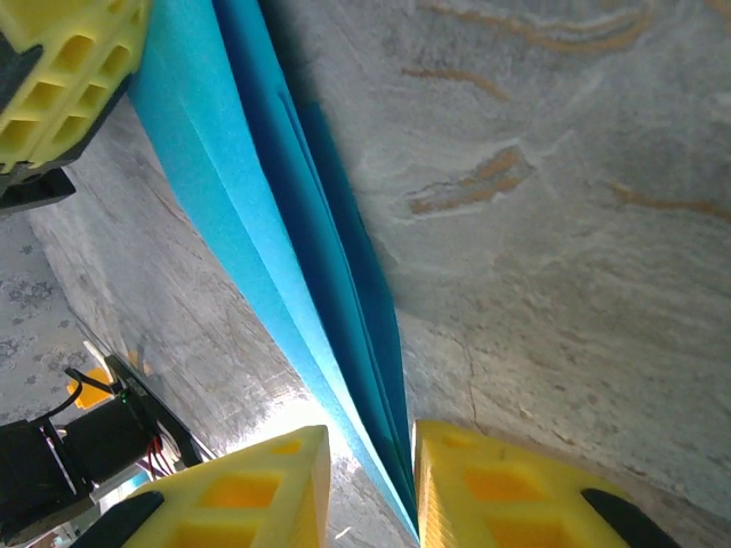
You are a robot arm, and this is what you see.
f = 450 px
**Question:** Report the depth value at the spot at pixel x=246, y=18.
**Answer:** 8.4 cm

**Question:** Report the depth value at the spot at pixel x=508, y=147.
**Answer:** 6.2 cm

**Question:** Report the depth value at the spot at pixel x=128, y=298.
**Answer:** 29.8 cm

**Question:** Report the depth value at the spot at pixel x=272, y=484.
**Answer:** 7.0 cm

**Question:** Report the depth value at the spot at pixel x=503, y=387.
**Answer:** 8.2 cm

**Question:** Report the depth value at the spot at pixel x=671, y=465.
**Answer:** 6.4 cm

